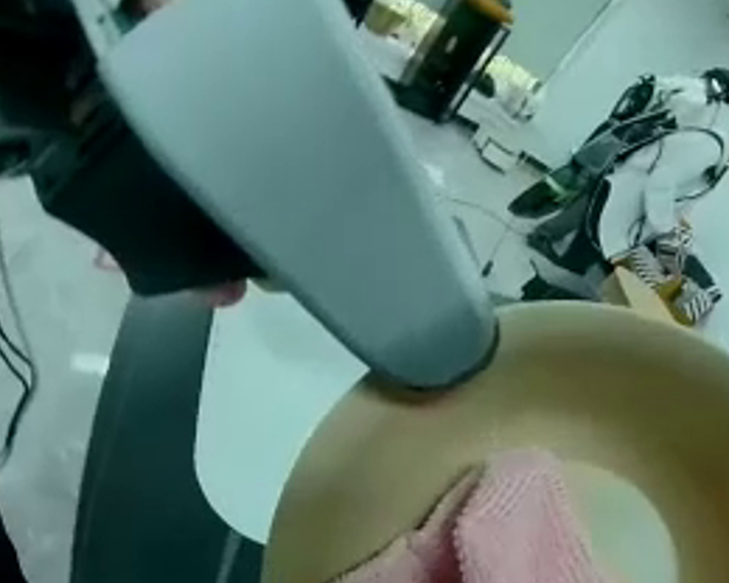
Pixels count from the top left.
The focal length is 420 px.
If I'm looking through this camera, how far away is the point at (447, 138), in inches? Depth: 145.4in.
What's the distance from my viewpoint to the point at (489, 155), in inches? It's about 145.0in away.
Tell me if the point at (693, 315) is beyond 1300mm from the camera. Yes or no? Yes.
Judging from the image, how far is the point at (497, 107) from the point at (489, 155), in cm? Looks like 63.5cm.
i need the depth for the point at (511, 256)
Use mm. The depth is 2706mm.
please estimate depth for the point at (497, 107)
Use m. That's 3.930m.
